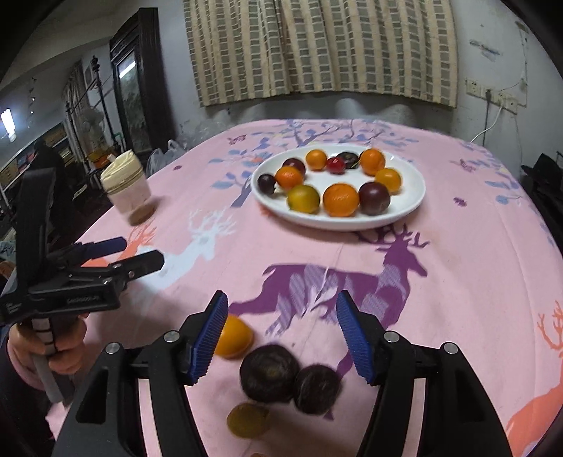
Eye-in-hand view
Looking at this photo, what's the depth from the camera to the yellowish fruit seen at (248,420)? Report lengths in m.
Looking through the camera, the yellowish fruit seen at (248,420) is about 0.099 meters away.

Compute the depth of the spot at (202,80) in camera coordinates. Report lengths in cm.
From the viewpoint of this photo, the spot at (202,80) is 100.5 centimeters away.

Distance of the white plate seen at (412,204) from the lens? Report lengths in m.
The white plate seen at (412,204) is at a depth of 0.223 meters.

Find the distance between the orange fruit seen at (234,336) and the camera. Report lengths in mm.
The orange fruit seen at (234,336) has a depth from the camera of 145 millimeters.

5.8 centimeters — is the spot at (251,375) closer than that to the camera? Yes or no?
no

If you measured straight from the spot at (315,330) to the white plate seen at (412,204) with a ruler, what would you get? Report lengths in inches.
Between the spot at (315,330) and the white plate seen at (412,204), the distance is 7.2 inches.

